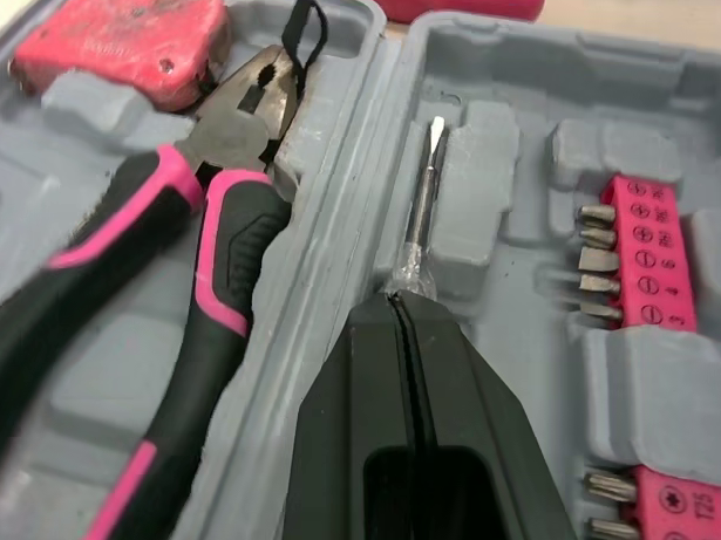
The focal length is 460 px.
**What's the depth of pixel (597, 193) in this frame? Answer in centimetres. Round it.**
13

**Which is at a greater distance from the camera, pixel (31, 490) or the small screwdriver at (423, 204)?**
small screwdriver at (423, 204)

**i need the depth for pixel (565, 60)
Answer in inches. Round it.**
6

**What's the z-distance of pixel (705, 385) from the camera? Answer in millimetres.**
93

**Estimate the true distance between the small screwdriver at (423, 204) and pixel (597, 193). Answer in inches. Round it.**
2

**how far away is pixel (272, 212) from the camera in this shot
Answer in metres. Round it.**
0.11

